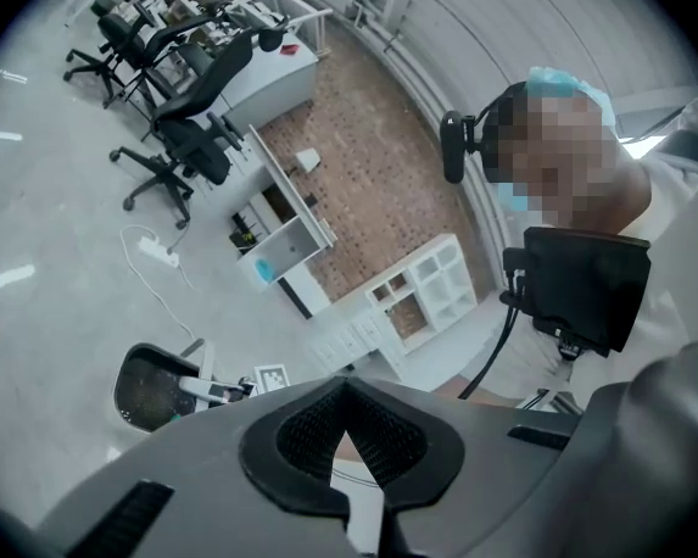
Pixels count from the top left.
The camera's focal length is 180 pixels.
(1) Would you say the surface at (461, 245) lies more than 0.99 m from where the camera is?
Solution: Yes.
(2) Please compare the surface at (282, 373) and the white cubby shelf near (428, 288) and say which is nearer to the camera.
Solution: The surface at (282, 373).
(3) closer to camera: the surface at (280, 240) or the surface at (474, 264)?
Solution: The surface at (280, 240).
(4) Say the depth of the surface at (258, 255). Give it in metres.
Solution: Approximately 1.6 m.
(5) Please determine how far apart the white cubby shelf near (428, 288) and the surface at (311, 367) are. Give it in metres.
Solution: Approximately 1.5 m.
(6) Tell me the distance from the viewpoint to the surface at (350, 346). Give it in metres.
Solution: Approximately 1.5 m.
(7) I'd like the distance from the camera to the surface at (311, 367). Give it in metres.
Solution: Approximately 1.5 m.
